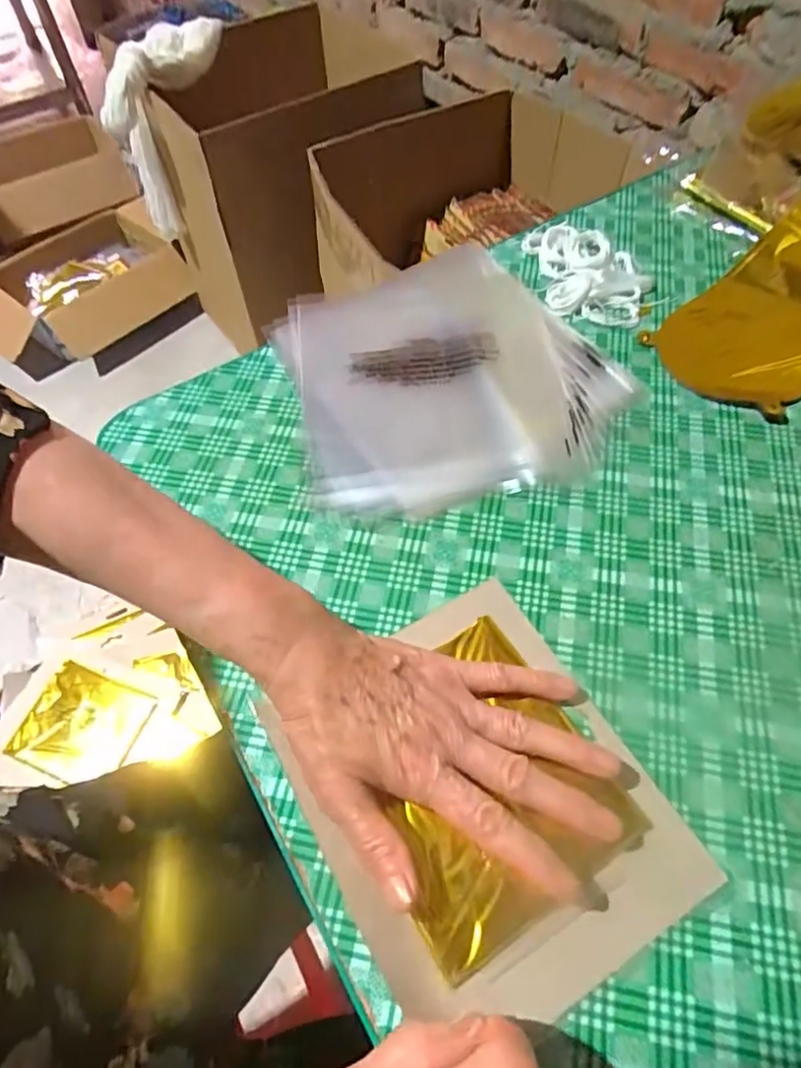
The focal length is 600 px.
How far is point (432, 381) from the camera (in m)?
0.460
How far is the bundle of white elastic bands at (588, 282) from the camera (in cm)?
52.1
